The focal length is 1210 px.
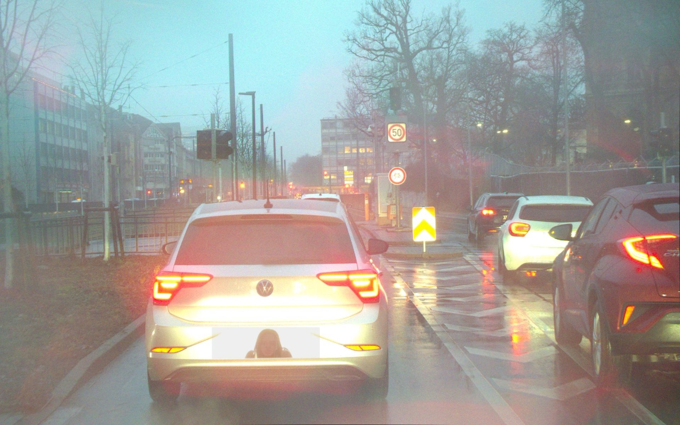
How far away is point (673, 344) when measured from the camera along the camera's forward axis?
816cm

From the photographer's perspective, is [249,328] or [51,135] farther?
[249,328]

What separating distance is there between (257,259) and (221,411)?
100 centimetres

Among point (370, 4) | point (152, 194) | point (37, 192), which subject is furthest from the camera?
point (370, 4)

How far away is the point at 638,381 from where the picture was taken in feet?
27.2

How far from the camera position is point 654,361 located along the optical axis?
827cm

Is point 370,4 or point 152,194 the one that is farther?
point 370,4

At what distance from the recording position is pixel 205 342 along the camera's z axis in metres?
7.80

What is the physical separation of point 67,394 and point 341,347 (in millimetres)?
2204

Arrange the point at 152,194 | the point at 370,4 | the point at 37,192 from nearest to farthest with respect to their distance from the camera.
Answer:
1. the point at 37,192
2. the point at 152,194
3. the point at 370,4

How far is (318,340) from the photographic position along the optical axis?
7796 mm

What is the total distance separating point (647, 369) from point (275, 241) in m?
2.70

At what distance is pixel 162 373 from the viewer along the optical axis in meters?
7.76

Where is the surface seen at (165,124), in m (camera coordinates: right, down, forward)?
(-1.06, -0.51, 7.44)

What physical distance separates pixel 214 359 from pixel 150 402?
49 cm

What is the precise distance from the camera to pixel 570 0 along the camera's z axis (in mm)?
60697

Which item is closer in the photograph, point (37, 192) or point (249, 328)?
point (37, 192)

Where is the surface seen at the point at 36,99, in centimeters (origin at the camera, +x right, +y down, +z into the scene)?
(-178, -64, 717)

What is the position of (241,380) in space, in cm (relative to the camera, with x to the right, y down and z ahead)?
(-62, 110, 777)

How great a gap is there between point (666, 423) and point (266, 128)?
3307 mm

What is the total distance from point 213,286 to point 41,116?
1.55 m

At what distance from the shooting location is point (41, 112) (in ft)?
23.9

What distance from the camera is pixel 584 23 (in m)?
60.0
